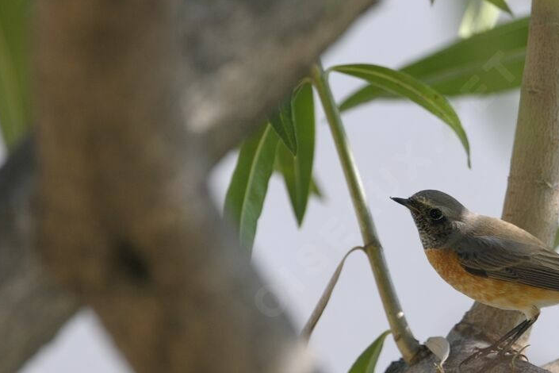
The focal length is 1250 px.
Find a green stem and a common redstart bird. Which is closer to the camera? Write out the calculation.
Green stem: pixel (365, 221), depth ≈ 49.8 cm
Common redstart bird: pixel (506, 263), depth ≈ 57.4 cm
Compare the depths: 49.8 < 57.4
Closer to the camera: green stem
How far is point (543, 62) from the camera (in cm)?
48.0
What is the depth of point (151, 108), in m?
0.295
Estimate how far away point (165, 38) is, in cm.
29.4
